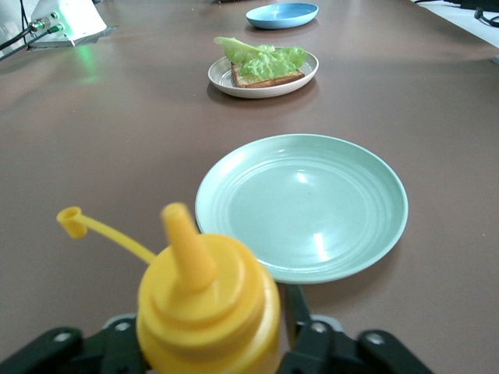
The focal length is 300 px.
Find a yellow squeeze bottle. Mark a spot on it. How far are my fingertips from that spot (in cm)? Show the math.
Where the fingertips would meet: pixel (231, 298), depth ≈ 16.4 cm
Yellow squeeze bottle: pixel (208, 317), depth ≈ 8.1 cm
Forward = object depth - fingertip depth = 8.1 - 16.4 = -8.3 cm
Right of the fingertips ≈ -0.1 cm
Down from the fingertips ≈ -2.5 cm
Total distance = √(forward² + right² + down²) = √((-8.3)² + (-0.1)² + (-2.5)²) = 8.7 cm
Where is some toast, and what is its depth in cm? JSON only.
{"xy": [250, 81], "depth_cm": 49.8}
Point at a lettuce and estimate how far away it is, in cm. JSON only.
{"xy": [263, 61], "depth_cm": 51.1}
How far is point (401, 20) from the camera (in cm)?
75.0
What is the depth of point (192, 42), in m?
0.79
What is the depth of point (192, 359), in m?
0.08
